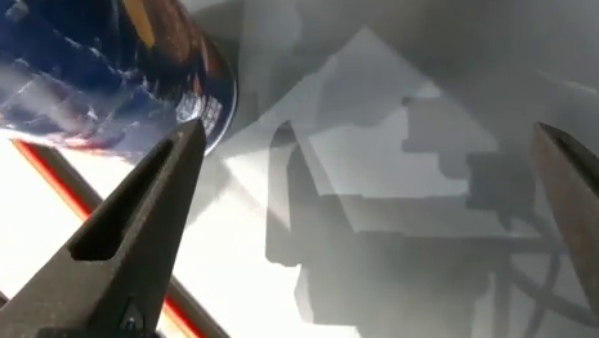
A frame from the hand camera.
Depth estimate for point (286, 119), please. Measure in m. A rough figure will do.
Roughly 0.19 m.

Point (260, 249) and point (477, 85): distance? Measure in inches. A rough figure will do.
5 in or so.

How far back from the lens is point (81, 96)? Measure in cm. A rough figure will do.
That's 10 cm.

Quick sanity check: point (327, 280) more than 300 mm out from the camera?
nope

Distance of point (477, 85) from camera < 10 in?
yep

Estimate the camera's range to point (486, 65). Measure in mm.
It's 185 mm away.

